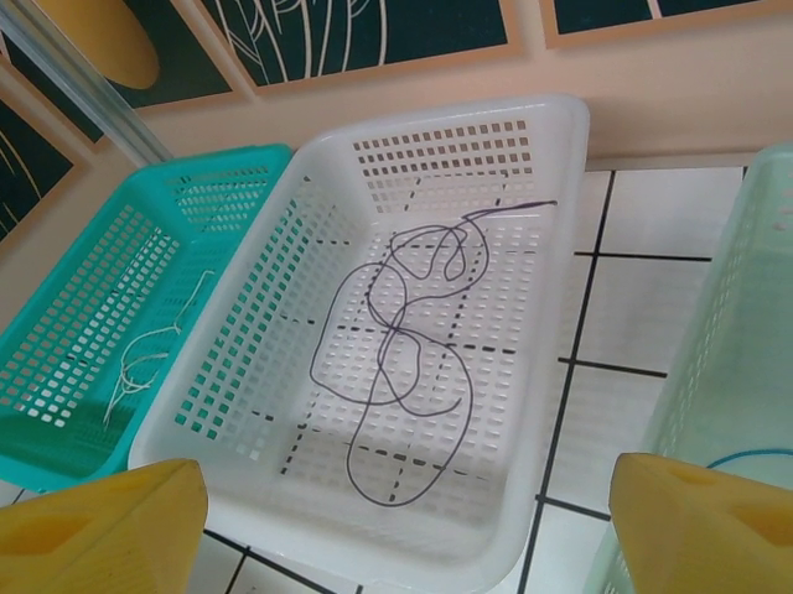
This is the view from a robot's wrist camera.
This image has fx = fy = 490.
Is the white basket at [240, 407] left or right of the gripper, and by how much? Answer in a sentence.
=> The TCP must translate sideways to align with the white basket at [240, 407], by 126 millimetres left.
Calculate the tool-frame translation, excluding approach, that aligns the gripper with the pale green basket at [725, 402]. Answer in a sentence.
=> To center the pale green basket at [725, 402] on the tool axis, the gripper moves 200 millimetres right and 117 millimetres down.
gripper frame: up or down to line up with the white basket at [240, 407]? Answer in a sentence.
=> For pointing at the white basket at [240, 407], the required vertical shift in gripper coordinates is down.
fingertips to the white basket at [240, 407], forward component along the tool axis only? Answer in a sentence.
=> The white basket at [240, 407] lies ahead of the gripper tips, along the gripper axis, by 240 millimetres.
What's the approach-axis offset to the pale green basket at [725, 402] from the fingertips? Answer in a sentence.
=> The along-axis distance from the fingertips to the pale green basket at [725, 402] works out to 173 millimetres.
